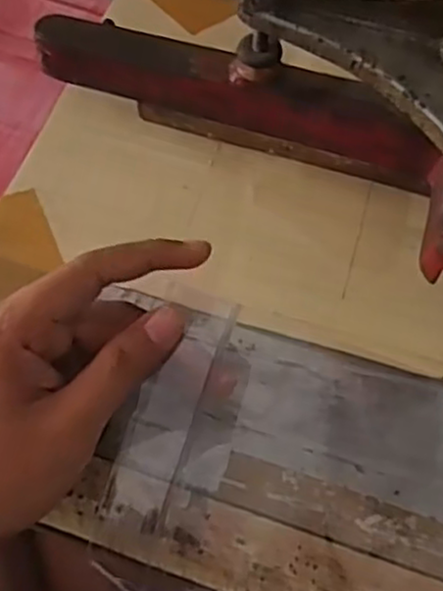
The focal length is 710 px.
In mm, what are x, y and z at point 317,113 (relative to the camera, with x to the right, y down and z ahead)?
(50, -95, 363)

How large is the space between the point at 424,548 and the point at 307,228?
0.167 m

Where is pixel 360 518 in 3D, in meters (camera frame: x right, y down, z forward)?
(0.062, 0.098, 0.333)

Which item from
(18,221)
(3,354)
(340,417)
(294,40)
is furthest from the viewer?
(18,221)

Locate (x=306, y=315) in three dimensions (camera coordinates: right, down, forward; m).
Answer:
(0.044, 0.010, 0.373)

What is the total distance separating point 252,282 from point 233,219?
0.041 metres

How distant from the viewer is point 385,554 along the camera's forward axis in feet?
1.079

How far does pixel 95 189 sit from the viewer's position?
40.6cm

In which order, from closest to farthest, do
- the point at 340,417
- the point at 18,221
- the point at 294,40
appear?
the point at 294,40 → the point at 340,417 → the point at 18,221

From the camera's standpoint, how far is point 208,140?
0.420 m

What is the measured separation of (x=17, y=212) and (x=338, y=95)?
0.189 meters

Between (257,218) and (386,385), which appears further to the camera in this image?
(257,218)

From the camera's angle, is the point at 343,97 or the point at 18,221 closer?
the point at 343,97

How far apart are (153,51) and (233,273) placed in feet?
0.417

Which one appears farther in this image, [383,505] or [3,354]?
[383,505]

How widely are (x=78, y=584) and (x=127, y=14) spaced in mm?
386

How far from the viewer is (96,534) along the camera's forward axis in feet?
1.106

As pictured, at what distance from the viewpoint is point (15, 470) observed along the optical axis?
28.2 cm

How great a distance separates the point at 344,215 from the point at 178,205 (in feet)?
0.309

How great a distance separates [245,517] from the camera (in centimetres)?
33.5

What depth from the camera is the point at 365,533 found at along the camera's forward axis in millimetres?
331

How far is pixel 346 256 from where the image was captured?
1.273ft

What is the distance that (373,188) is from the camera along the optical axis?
409 millimetres
